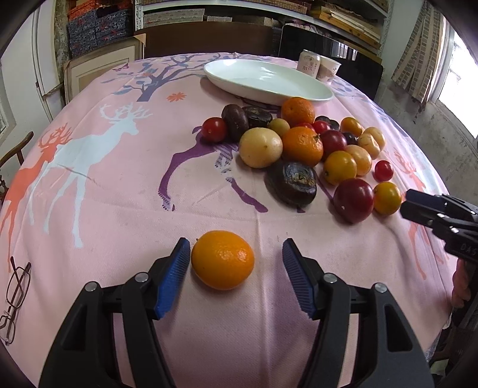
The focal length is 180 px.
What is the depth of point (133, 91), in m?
0.28
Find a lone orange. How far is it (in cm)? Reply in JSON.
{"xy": [223, 260], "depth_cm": 9.3}
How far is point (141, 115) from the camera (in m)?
0.22
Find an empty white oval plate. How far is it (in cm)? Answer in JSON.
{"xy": [266, 79], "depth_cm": 34.2}
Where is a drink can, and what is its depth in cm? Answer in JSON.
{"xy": [309, 63], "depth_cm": 39.1}
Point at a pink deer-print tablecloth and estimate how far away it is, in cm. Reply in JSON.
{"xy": [119, 194], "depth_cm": 13.9}
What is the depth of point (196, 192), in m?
0.15
